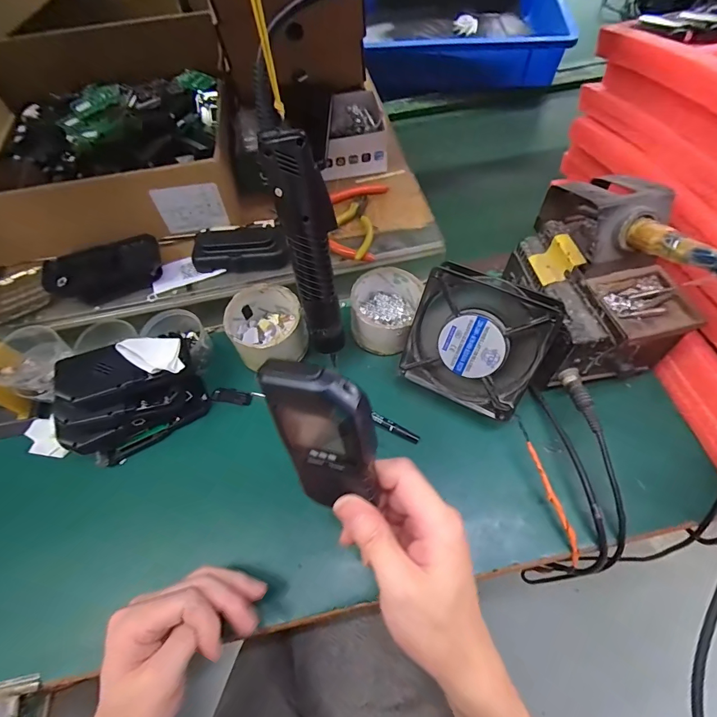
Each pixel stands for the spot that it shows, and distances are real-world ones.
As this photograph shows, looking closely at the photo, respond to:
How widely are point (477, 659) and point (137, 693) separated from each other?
0.22m

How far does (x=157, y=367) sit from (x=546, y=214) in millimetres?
410

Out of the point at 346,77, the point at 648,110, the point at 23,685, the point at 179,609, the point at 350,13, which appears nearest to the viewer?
the point at 179,609

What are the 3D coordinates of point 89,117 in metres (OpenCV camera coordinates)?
(-0.399, -0.358, 0.592)

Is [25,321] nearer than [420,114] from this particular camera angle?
Yes

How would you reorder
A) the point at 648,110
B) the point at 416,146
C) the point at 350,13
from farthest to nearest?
1. the point at 416,146
2. the point at 350,13
3. the point at 648,110

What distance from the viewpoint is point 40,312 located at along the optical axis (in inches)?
17.18

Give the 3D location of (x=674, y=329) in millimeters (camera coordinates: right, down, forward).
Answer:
(263, -24, 332)

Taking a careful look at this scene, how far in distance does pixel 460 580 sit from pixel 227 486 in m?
0.40

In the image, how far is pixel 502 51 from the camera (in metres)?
0.67

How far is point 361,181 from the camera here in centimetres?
51.9

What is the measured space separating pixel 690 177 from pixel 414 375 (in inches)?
12.35

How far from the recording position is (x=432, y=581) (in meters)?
0.23

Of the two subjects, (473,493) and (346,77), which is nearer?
(473,493)

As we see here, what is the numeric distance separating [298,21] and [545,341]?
45.5 centimetres

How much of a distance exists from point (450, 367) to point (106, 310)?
0.38 metres

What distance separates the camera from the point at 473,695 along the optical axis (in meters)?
0.23

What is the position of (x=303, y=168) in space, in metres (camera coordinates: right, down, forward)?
(-0.041, -0.142, 0.300)

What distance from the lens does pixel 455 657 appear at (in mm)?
230

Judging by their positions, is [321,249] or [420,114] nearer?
[321,249]

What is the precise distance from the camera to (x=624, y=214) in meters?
0.33

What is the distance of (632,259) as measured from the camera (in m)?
0.37

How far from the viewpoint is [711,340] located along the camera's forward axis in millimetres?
373
